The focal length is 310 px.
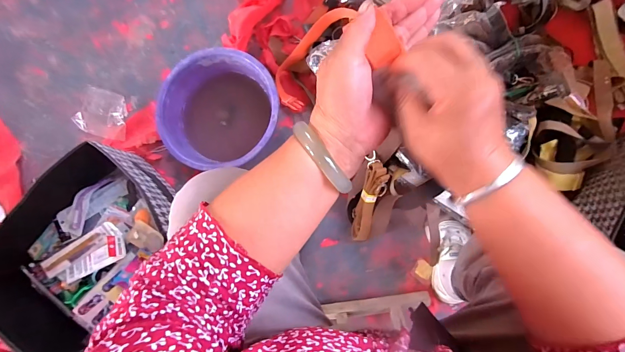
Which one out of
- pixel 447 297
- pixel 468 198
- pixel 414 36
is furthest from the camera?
pixel 447 297

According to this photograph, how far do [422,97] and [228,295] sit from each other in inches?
8.45

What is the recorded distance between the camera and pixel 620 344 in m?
0.215

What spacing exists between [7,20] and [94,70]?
0.351 metres

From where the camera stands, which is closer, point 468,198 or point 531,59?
point 468,198

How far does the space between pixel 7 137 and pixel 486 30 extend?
127.9cm

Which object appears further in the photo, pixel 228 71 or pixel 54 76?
pixel 54 76

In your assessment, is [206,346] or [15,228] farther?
[15,228]

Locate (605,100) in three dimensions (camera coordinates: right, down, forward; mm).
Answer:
(630, -163, 674)

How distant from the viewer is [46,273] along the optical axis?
2.560 feet

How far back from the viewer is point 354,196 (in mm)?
725

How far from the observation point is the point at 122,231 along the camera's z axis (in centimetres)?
77.1

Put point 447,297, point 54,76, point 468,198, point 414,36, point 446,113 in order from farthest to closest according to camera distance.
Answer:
point 54,76 > point 447,297 > point 414,36 > point 468,198 > point 446,113

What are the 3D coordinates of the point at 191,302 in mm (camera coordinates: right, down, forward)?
(-92, 96, 238)

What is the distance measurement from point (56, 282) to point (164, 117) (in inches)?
21.10

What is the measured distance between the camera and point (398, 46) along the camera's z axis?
0.266 m

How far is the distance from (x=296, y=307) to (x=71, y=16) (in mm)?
1070

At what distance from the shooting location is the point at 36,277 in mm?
789

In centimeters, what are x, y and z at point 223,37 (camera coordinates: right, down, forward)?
(-23.8, -37.0, 83.9)

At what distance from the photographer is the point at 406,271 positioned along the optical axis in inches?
29.43

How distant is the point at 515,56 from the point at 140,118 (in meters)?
0.922

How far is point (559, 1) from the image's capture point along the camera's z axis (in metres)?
0.756

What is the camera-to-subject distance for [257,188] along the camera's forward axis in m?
0.263
